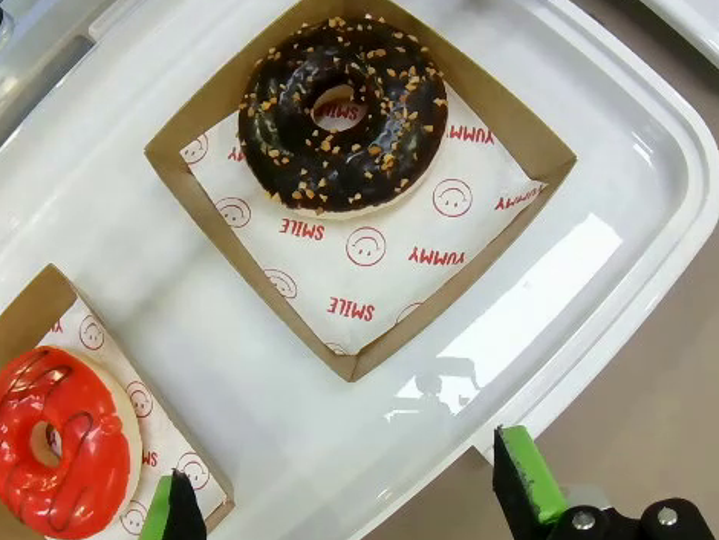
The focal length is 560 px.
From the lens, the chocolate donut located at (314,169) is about 220 mm away.
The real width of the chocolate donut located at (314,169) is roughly 88 mm.
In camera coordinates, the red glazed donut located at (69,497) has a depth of 231 mm.
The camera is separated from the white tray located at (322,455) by 235 mm.
